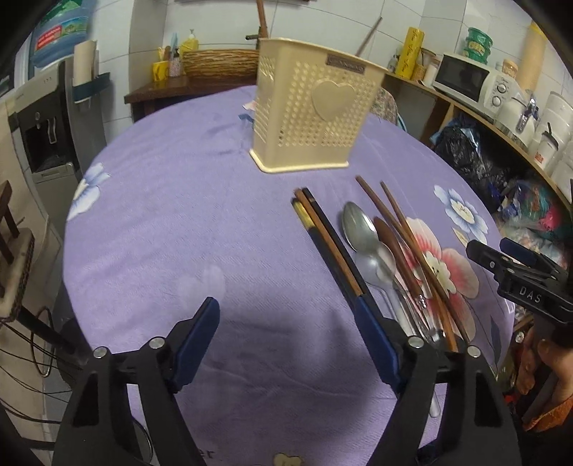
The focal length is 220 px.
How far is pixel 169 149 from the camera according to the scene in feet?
0.83

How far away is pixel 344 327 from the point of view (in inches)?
5.66

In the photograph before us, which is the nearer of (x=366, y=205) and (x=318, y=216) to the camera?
(x=318, y=216)

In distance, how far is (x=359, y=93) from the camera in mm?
200

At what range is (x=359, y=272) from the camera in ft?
0.57

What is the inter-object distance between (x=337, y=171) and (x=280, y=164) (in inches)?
3.23

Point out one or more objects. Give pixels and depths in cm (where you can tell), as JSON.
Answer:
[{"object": "sink table", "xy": [186, 80], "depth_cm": 67.8}, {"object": "microwave", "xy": [466, 80]}, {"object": "water dispenser", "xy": [47, 118]}, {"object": "small stool", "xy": [14, 230]}, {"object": "beige perforated utensil holder", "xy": [311, 110], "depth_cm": 20.2}, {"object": "purple flowered tablecloth", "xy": [179, 222], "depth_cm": 17.8}]

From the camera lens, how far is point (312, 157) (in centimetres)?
25.8

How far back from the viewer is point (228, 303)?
0.14m

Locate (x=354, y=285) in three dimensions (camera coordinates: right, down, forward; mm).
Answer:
(52, 35, 164)

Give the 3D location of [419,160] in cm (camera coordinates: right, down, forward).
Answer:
(29.2, -17.6, 39.8)

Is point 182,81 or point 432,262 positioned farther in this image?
point 182,81

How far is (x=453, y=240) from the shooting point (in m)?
0.24

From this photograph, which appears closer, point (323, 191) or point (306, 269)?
point (306, 269)

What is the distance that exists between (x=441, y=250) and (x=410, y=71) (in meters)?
1.23

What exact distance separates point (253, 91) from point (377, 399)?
639 mm

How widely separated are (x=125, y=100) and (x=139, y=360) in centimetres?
95.6

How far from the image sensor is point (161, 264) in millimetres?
148
